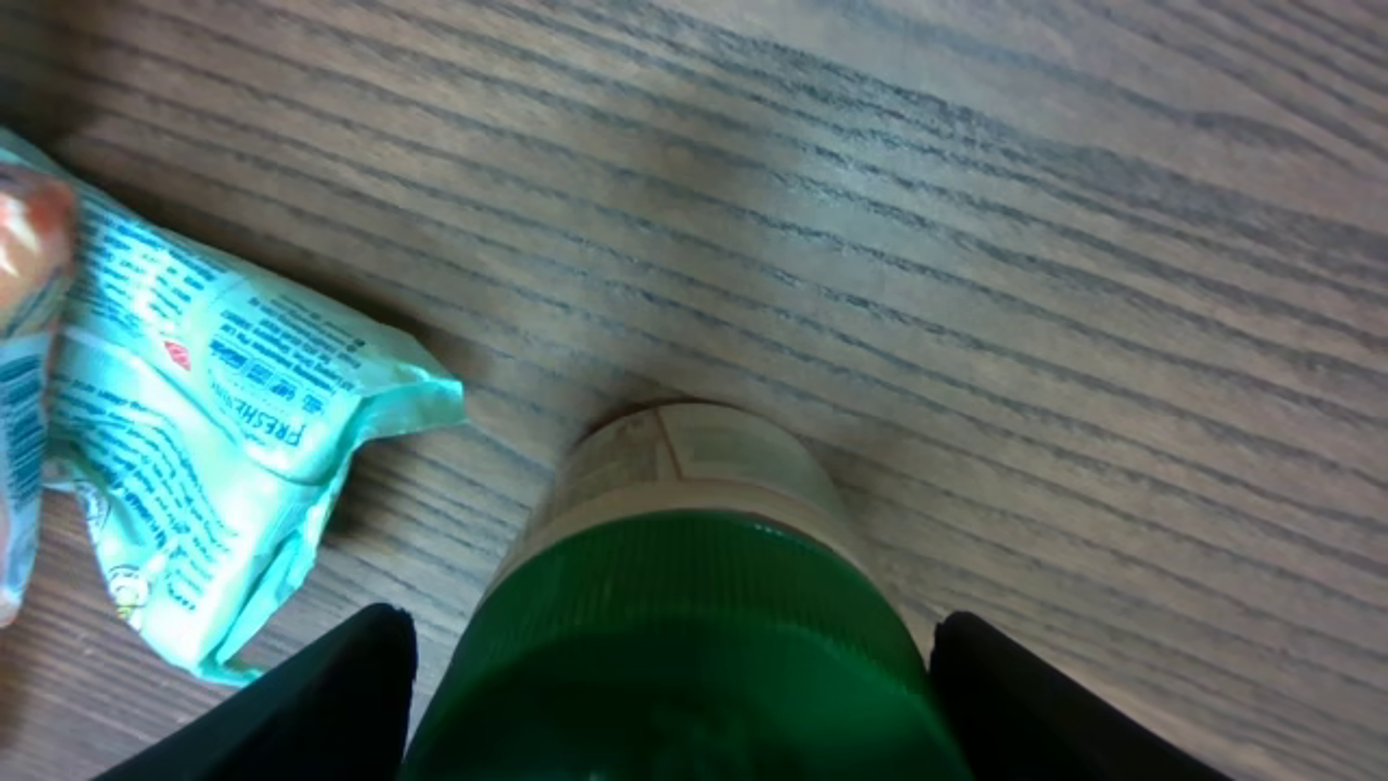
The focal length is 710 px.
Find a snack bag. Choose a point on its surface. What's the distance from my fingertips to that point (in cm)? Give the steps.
Where the fingertips would meet: at (686, 646), depth ≈ 9.5 cm
Snack bag: at (228, 380), depth ≈ 11.6 cm
Ahead = object depth - fingertip depth = 11.6 - 9.5 = 2.1 cm
Right of the fingertips ≈ -7.6 cm
Down from the fingertips ≈ -3.6 cm
Straight-line distance = sqrt(ahead^2 + right^2 + down^2) = sqrt(2.1^2 + (-7.6)^2 + (-3.6)^2) = 8.7 cm
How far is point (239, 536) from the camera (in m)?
0.119
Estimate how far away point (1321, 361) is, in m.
0.145
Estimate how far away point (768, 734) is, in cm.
6.7
